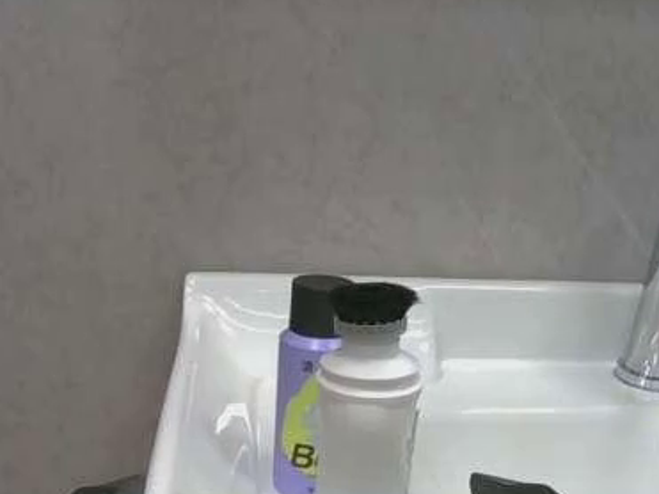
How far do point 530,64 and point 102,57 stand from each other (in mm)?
342

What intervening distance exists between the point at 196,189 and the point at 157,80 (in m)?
0.090

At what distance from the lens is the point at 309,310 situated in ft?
1.171

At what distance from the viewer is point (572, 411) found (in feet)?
1.772

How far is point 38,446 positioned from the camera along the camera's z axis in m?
0.618

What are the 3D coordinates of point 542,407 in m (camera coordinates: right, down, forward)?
(0.163, 0.124, 0.541)

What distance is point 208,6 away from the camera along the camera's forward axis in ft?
1.838

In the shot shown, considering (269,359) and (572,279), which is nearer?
(269,359)

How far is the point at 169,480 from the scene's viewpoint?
12.28 inches

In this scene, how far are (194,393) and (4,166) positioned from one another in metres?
0.279

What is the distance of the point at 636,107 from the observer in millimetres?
617

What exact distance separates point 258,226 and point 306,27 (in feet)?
0.531

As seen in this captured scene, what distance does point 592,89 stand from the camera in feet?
1.998

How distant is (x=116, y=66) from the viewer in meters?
0.560

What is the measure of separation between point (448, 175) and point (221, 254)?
0.203 metres

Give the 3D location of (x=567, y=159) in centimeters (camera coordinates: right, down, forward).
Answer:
(19.9, -7.2, 61.8)

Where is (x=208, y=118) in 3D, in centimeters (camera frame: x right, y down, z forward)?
(-9.9, -10.3, 57.6)

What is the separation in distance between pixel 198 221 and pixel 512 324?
28.2cm

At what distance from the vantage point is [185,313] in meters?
0.546
